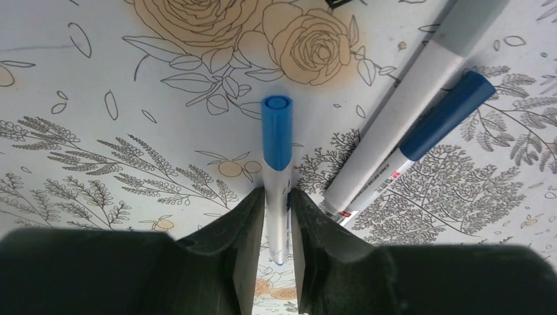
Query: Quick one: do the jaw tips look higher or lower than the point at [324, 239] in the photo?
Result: The jaw tips are higher in the photo.
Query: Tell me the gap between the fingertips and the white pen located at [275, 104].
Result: That's about 5.8 centimeters.
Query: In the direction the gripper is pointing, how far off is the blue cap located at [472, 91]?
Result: 0.6 centimeters along the approach axis.
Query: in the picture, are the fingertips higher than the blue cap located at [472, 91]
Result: No.
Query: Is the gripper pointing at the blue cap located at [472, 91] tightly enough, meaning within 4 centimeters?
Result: no
